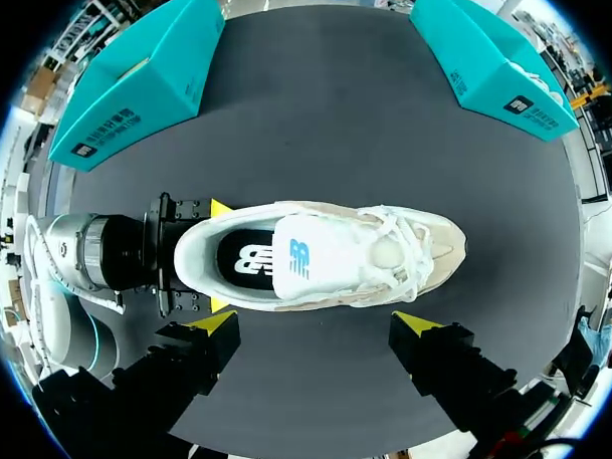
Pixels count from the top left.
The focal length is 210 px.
Q1. Tell me how far into the scene the white tongue at (308, 257) sits, measured from the camera. Report lengths in centimeters.
A1. 14.4 cm.

Q2. Length of the straight line joining the dark insole at (243, 259) and the white tongue at (308, 257), in centimeters?
A2. 8.8 cm.

Q3. the depth at the dark insole at (243, 259), in centimeters?
A3. 20.4 cm.

Q4. Distance from the spot at (334, 274) to the spot at (482, 272), in centimeters?
A4. 25.8 cm.

Q5. is the spot at (482, 272) nearer to camera compared to the spot at (372, 288)
Write 1 for yes and 0 for no.
A5. 0

Q6. Find which of the spot at (334, 274) and the spot at (204, 118) lies farther from the camera.
A6. The spot at (204, 118).

